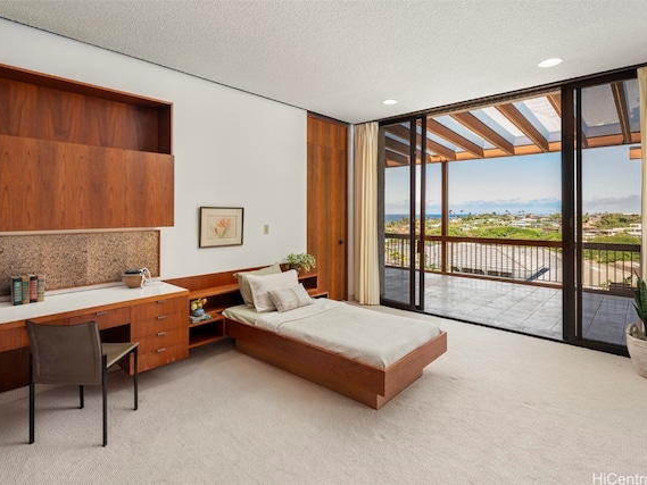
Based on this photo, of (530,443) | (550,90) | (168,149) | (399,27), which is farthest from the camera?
(550,90)

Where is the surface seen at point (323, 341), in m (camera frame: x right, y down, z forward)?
(0.00, 0.78, 2.80)

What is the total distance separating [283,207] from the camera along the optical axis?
4576 mm

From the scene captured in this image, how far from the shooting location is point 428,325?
3106 millimetres

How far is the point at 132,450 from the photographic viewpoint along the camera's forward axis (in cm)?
206

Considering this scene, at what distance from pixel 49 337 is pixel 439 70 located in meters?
3.74

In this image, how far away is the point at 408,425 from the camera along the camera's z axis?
234 cm

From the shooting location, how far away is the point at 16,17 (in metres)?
2.54

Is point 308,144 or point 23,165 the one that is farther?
point 308,144

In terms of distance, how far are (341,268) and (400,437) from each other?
3.45 metres

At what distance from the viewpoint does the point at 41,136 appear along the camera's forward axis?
2705 millimetres

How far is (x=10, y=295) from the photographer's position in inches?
100.0

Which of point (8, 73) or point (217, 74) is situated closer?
point (8, 73)

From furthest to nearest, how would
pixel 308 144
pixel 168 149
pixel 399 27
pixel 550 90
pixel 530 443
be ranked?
1. pixel 308 144
2. pixel 550 90
3. pixel 168 149
4. pixel 399 27
5. pixel 530 443

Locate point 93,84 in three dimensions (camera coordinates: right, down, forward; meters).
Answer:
(-1.85, -1.27, 2.88)

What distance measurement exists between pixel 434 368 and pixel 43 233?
3.39 meters

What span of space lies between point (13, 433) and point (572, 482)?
10.5 ft

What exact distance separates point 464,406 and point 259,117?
358 centimetres

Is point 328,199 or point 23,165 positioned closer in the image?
point 23,165

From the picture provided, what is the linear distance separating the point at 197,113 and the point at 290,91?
1.08 metres

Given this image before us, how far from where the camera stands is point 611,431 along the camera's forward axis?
225 centimetres

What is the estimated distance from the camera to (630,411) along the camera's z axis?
2.48 meters

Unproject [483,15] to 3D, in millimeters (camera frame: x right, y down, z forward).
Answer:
(1103, -1563, 2465)
